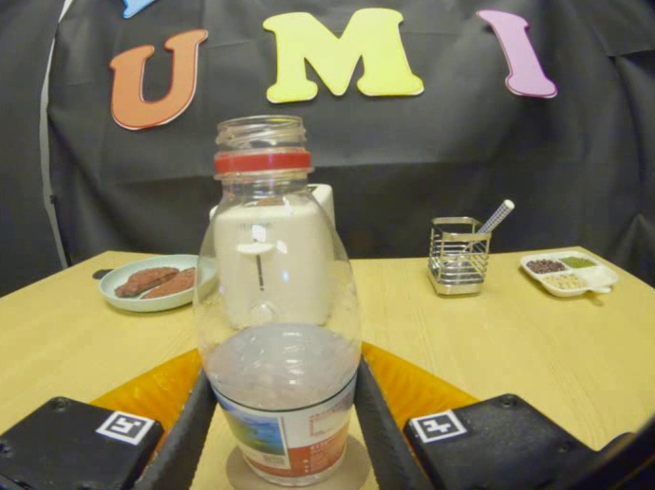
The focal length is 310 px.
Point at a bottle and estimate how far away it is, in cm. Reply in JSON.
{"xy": [276, 312], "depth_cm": 9.3}
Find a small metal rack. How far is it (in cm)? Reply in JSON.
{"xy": [449, 262], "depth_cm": 39.9}
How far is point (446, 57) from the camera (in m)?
0.51
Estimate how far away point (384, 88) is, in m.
0.56
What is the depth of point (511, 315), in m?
0.29
